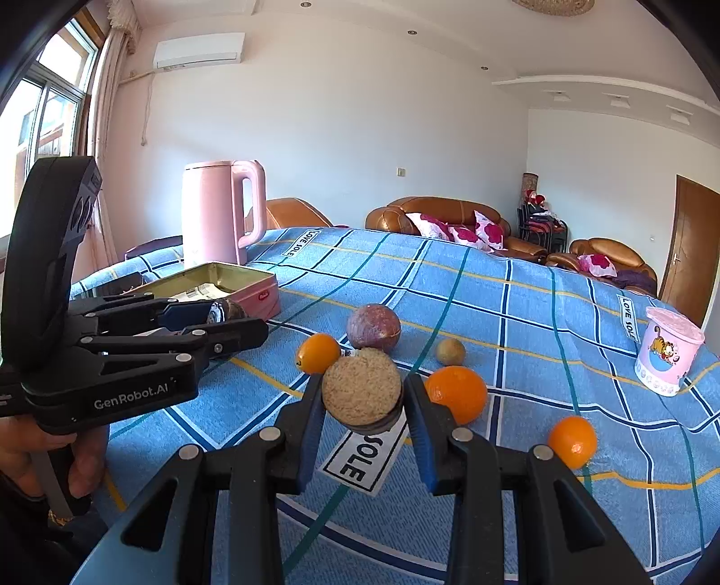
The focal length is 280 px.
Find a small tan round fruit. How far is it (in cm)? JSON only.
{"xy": [448, 352], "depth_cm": 24.0}
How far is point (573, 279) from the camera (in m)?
0.360
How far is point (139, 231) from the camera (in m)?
1.717
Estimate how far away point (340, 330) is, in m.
0.297
